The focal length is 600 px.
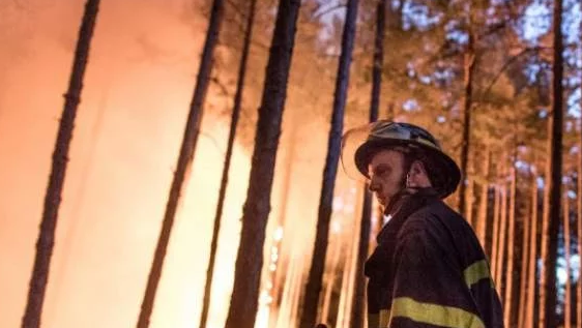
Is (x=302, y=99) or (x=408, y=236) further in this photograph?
(x=302, y=99)

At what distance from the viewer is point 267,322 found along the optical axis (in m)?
26.3

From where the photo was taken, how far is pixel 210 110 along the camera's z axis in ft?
54.8

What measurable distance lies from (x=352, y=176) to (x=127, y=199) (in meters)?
19.7

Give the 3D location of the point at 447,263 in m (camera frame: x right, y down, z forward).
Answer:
(0.54, 0.34, 2.06)

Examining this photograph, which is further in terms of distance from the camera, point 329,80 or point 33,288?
point 329,80

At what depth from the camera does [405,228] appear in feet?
7.15

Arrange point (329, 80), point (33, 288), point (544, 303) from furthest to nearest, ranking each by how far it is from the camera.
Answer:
point (329, 80) > point (544, 303) > point (33, 288)

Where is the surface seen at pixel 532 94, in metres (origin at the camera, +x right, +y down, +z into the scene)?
(7.23, -2.07, 17.74)

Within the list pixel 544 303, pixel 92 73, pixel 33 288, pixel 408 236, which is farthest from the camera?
pixel 92 73

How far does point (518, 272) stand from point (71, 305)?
20.5 metres

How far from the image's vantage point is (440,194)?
2684mm

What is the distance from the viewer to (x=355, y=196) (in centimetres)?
1962

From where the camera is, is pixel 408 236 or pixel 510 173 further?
pixel 510 173

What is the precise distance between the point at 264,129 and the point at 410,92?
9395 mm

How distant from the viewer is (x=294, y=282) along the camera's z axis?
28.2m

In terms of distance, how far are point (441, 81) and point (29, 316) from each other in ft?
42.8

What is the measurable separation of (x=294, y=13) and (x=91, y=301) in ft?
60.5

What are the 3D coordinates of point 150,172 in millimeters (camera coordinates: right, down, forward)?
(-5141, 304, 21898)

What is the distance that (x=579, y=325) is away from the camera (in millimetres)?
17000

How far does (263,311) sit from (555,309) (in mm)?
17027

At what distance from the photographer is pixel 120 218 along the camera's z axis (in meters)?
22.1

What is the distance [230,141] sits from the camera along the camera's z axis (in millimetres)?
13524
